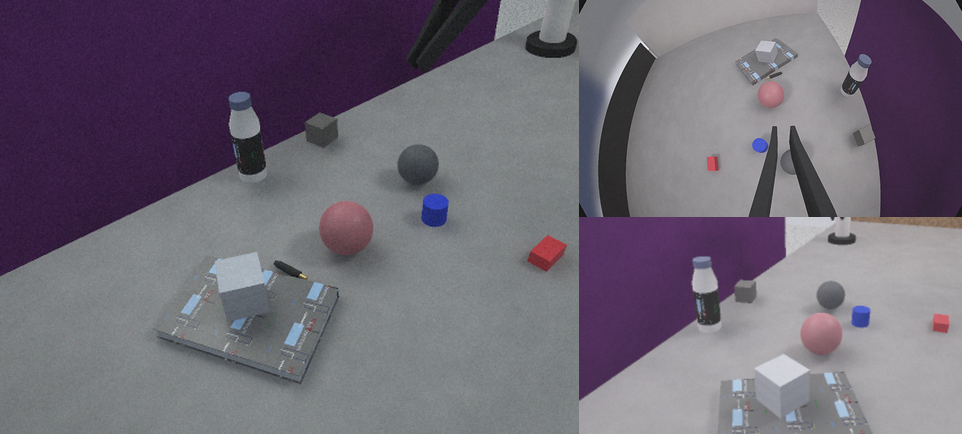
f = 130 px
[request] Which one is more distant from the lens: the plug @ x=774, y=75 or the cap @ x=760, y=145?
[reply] plug
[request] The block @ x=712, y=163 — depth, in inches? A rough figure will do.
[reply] 12
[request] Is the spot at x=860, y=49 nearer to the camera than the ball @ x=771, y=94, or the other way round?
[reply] ball @ x=771, y=94
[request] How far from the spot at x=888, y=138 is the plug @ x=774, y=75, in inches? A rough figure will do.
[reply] 23
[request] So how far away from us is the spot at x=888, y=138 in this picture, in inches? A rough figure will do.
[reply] 17
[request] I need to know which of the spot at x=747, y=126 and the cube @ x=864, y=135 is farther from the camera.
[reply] spot at x=747, y=126
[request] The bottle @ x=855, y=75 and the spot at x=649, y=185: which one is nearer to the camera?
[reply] bottle @ x=855, y=75
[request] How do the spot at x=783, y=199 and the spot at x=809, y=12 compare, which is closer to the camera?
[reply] spot at x=783, y=199
